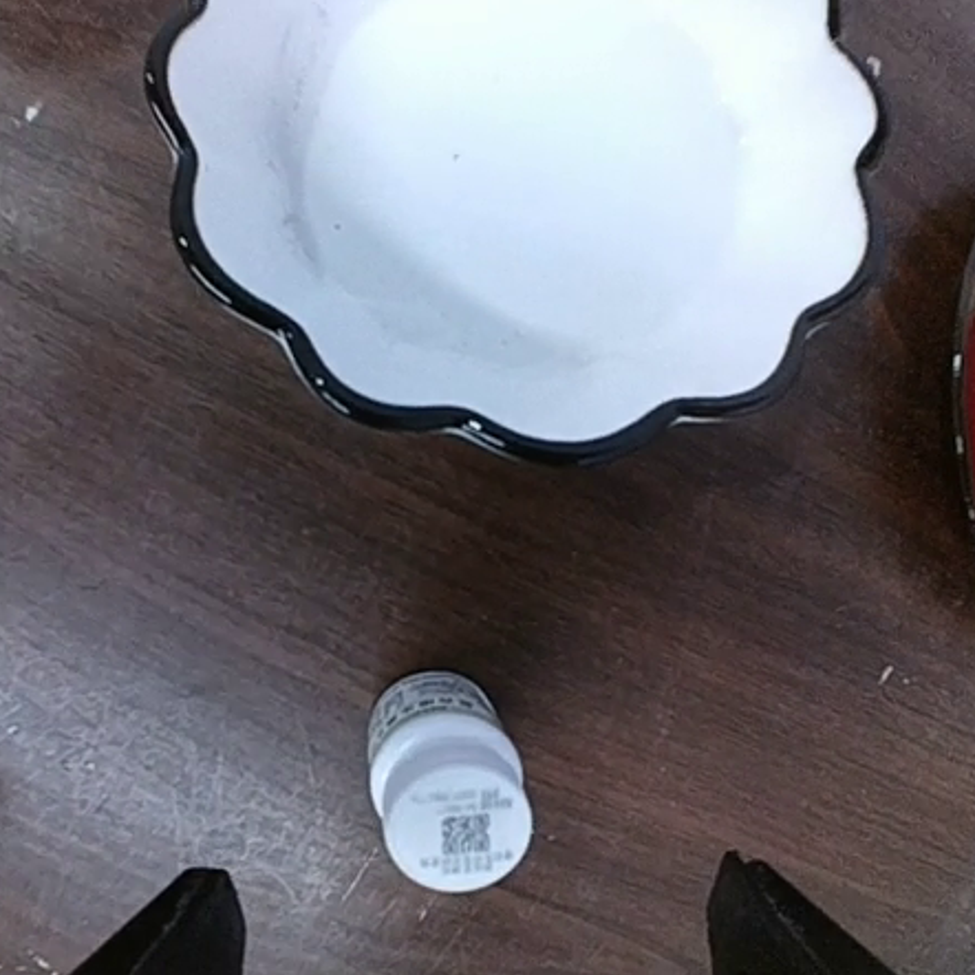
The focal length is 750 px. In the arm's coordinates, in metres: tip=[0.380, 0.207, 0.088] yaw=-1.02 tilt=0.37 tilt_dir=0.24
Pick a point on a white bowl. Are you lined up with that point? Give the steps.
White bowl: at (532, 219)
Where the gripper would land: (455, 826)
Error right in the image ≈ 0.022 m
Error up in the image ≈ 0.112 m
Image right, in the arm's axes = (cos(yaw), sin(yaw)) = (cos(-1.02), sin(-1.02)) = (0.523, -0.852)
Image up, in the arm's axes = (-sin(yaw), cos(yaw)) = (0.852, 0.523)
Move = error right × image right + error up × image up = 0.022 × (0.523, -0.852) + 0.112 × (0.852, 0.523) = (0.107, 0.040) m
Target = tip + move = (0.380, 0.207) + (0.107, 0.040) = (0.487, 0.247) m
Distance to move = √(0.107² + 0.040²) = 0.114 m
Lined up (within 0.02 m)? 0.114 ≥ 0.02, so no
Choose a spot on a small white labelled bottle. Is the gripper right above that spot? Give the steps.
Small white labelled bottle: at (444, 764)
Where the gripper would land: (455, 826)
Error right in the image ≈ -0.002 m
Error up in the image ≈ 0.010 m
Image right, in the arm's axes = (cos(yaw), sin(yaw)) = (cos(-1.02), sin(-1.02)) = (0.523, -0.852)
Image up, in the arm's axes = (-sin(yaw), cos(yaw)) = (0.852, 0.523)
Move = error right × image right + error up × image up = -0.002 × (0.523, -0.852) + 0.010 × (0.852, 0.523) = (0.007, 0.007) m
Target = tip + move = (0.380, 0.207) + (0.007, 0.007) = (0.387, 0.214) m
Distance to move = √(0.007² + 0.007²) = 0.010 m
Lined up (within 0.02 m)? 0.010 < 0.02, so yes
